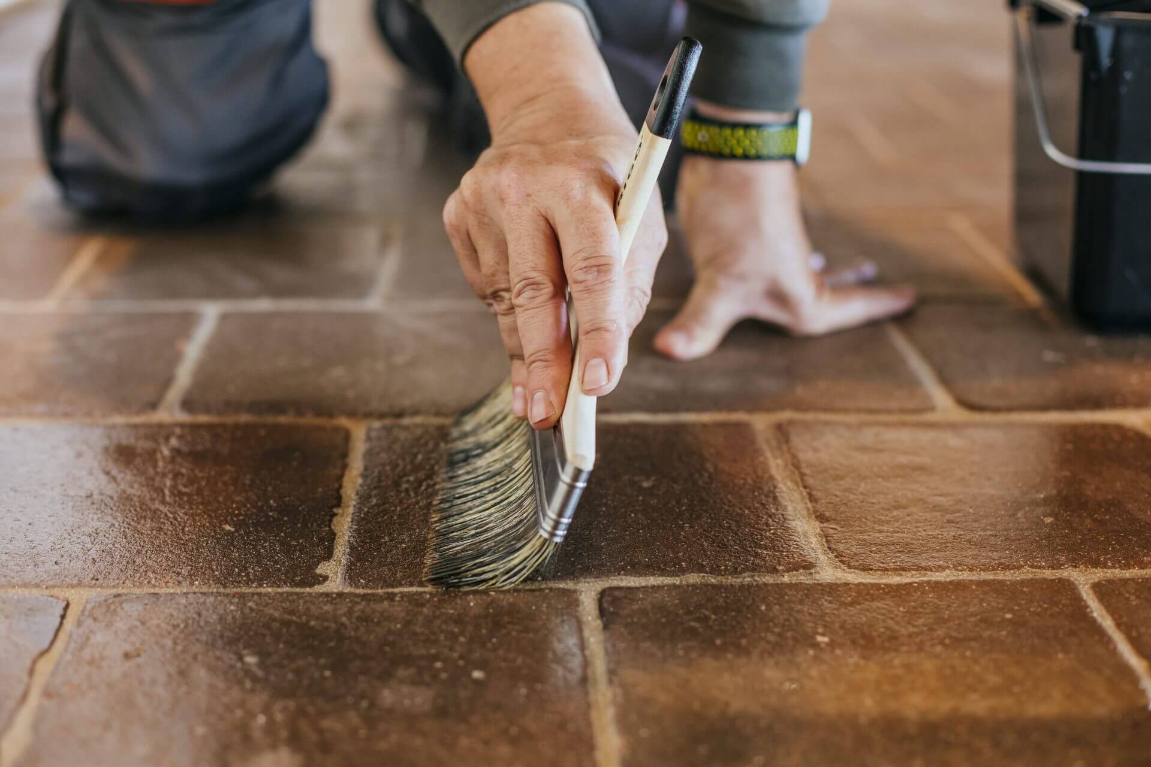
need distance the spot at (402, 628) to the paintbrush seen at (526, 461)
Measure in cm. No need to be exact.
9
Say the depth of the green and black wristband seen at (748, 138). Measure in cm. No need to be exact.
90
From the green and black wristband seen at (748, 138), how far is the wooden paintbrush handle seen at (627, 228)? Measure in cm. No need to be exact.
26
Give the depth of the wooden paintbrush handle seen at (627, 228) relative to the camera. Measure in cm. No need to be exact.
66
distance from the spot at (548, 142) to the spot at (71, 53)? Measure in cm. No need to be exact.
50
Please tell me the depth of the spot at (71, 53) as seen from the camera. Measure in cm. No need to be exact.
107
Are the camera and the paintbrush seen at (526, 461) separated by more than 100 cm?
Nope
In this picture, how far from the camera is the spot at (402, 628)? Measure in cm. No need to be exact.
66
